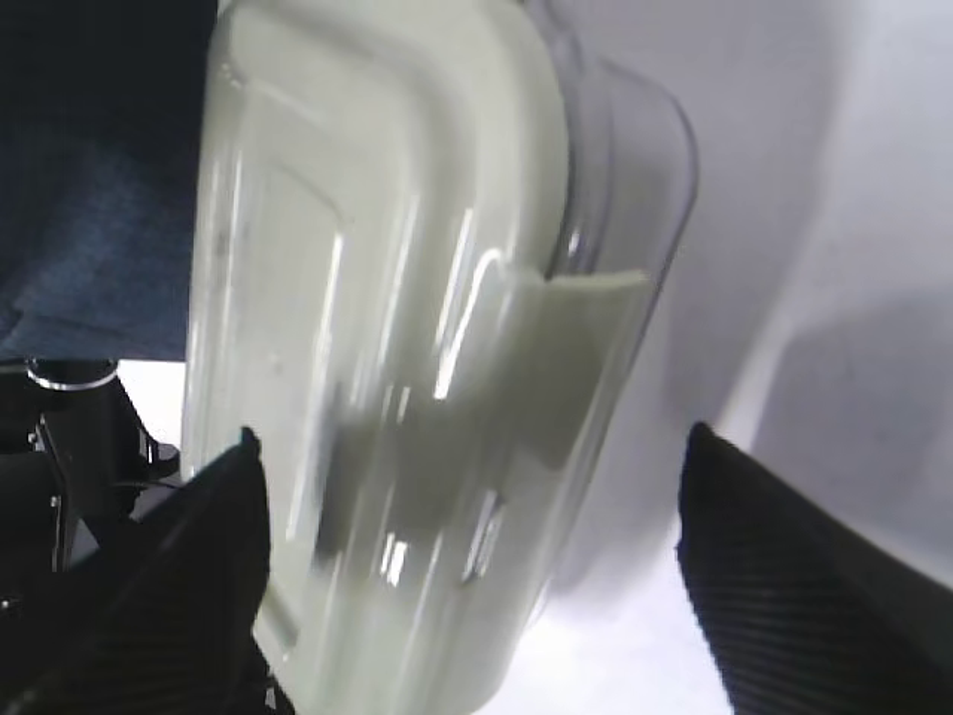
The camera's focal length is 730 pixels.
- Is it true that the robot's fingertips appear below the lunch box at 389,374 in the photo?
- yes
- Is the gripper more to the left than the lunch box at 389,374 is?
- no
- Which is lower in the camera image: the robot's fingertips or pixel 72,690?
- pixel 72,690
